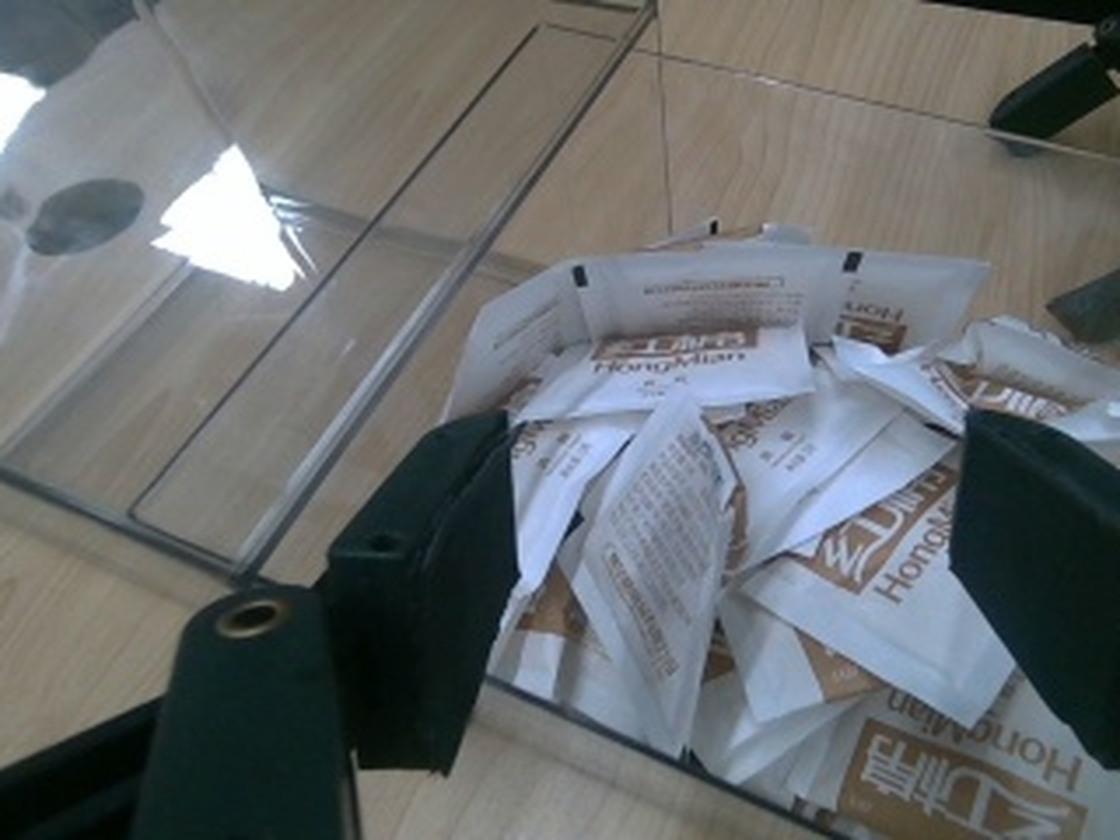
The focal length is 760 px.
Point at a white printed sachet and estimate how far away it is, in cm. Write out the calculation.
Position in the image: (873, 596)
Opposite edges: (845, 522), (961, 718)
Span in pixels = √((961 - 845)² + (718 - 522)²) = 228 px
Physical span ≈ 4.4 cm
Depth = focal length × physical span / span in pixels = 760 × 4.4 / 228 = 14.7 cm
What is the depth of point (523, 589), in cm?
15.6
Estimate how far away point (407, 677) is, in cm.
7.1
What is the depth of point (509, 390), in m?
0.197
